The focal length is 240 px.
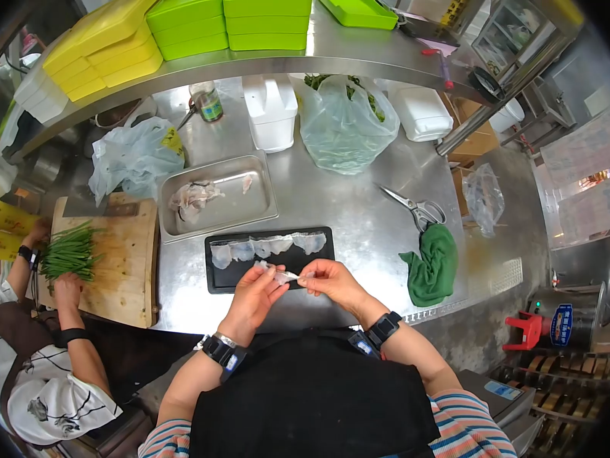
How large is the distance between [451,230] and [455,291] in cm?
17.0

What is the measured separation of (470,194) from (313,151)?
0.932 meters

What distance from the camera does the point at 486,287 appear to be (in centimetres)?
128.5

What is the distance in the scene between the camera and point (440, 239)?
0.534 metres

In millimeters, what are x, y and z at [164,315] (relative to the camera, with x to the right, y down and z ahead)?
(-333, 206, 459)

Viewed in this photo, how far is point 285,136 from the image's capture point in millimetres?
512

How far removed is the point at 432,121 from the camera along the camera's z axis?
0.509 m

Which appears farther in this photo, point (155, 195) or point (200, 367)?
point (155, 195)

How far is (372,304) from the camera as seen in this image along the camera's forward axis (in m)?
0.372

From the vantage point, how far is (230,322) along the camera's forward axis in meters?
0.358

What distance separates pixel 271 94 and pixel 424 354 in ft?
1.637

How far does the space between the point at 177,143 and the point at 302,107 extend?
318 mm

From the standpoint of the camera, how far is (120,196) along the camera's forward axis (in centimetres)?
46.2

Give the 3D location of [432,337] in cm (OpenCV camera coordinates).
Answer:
(84.4, 71.5, 125.8)

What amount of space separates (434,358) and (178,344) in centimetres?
62.2

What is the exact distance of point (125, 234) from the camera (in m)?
0.457

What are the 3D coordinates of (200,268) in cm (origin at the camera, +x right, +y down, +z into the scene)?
(-23.5, 9.1, 48.9)

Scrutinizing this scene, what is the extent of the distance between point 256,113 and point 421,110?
43.6 centimetres

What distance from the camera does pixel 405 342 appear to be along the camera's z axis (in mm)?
319

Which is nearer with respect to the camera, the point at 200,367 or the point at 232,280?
the point at 200,367
